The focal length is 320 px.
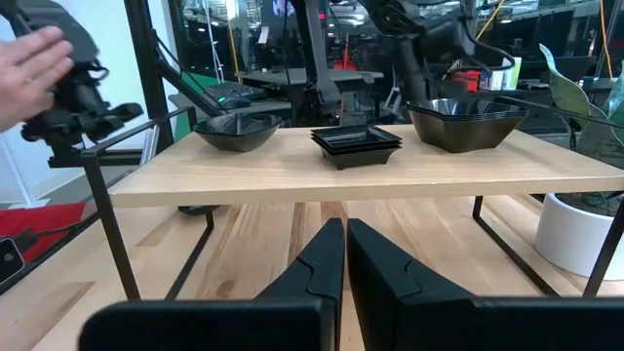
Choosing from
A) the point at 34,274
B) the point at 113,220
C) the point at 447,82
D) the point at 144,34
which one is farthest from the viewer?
the point at 144,34

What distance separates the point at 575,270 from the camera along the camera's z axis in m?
0.35

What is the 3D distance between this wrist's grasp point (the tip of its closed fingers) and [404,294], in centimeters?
5.2

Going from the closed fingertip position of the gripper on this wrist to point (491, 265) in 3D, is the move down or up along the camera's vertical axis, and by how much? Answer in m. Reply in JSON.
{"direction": "down", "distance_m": 0.087}

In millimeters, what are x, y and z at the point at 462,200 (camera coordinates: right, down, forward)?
(248, 39, 525)

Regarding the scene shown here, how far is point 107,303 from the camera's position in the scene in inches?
13.50

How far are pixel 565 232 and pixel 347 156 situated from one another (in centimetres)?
27.7

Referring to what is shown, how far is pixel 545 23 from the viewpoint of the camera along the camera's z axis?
3.10 metres

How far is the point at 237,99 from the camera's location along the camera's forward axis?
1.46 meters

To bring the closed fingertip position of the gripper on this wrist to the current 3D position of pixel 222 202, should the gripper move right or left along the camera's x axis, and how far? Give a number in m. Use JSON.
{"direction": "left", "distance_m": 0.079}

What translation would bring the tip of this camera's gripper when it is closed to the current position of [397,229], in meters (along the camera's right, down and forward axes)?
(0.110, 0.057, 0.346)

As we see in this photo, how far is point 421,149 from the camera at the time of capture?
0.31 meters

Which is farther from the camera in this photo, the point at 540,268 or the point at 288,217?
the point at 288,217

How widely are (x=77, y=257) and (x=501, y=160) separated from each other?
525 mm

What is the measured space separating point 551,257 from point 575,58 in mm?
3878

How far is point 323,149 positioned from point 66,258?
1.305 feet

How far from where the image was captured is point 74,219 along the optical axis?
20.54 inches

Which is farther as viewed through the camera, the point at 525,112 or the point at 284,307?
the point at 525,112

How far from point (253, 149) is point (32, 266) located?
34.2 centimetres

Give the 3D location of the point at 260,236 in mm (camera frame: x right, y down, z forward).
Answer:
(-77, 87, 459)

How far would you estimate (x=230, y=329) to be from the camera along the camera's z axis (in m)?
0.04

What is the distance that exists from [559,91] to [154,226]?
56.9 centimetres

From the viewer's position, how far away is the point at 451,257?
0.39 meters

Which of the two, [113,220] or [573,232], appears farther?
[573,232]

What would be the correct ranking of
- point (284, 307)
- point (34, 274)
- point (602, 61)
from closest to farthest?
1. point (284, 307)
2. point (34, 274)
3. point (602, 61)

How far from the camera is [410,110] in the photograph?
335 millimetres

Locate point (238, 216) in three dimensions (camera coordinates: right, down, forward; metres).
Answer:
(-0.122, 0.065, 0.513)
